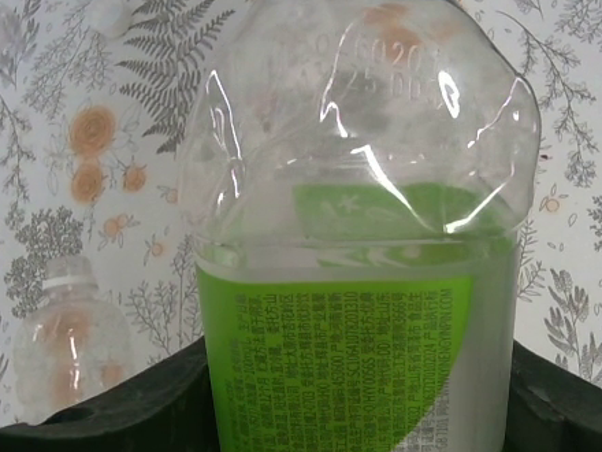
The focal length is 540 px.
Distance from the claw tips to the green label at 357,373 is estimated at 7.2 cm.
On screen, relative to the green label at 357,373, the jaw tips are higher.
